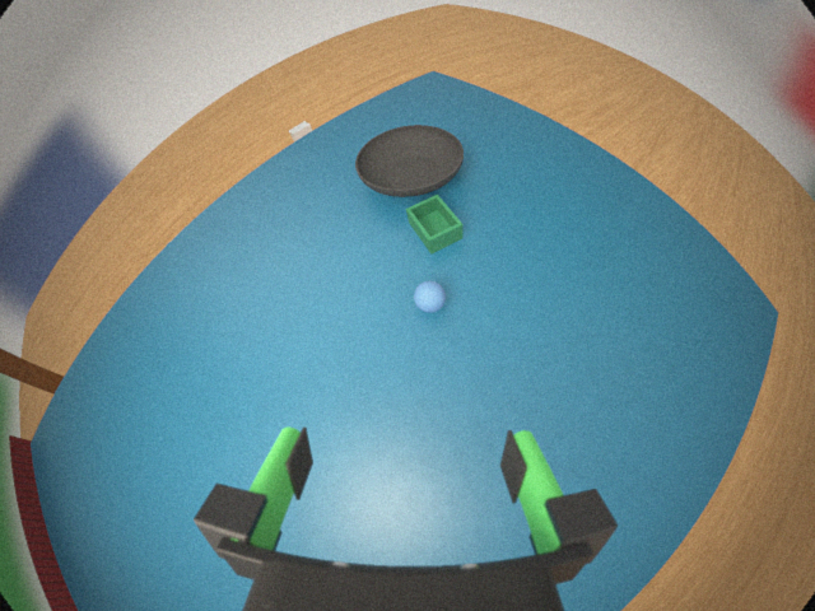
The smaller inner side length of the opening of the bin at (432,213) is 4.7 cm.
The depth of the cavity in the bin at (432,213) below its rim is 3.0 cm.
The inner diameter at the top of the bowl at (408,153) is 19.0 cm.
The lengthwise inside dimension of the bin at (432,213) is 6.4 cm.
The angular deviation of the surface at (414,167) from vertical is 90°.
